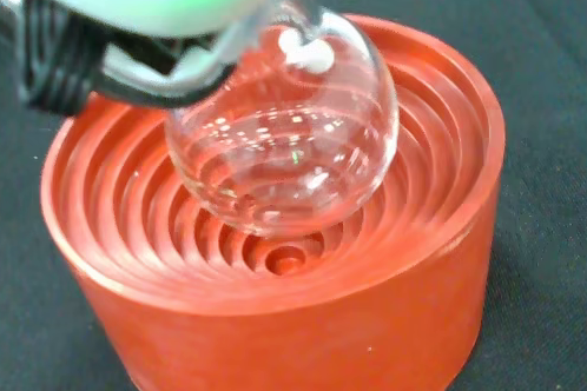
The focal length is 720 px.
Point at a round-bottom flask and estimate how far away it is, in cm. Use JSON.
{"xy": [285, 137], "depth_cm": 14.0}
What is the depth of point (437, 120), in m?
0.16
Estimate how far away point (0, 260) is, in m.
0.21
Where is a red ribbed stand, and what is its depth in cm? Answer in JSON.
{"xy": [279, 319], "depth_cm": 12.0}
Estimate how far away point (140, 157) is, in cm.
17.0
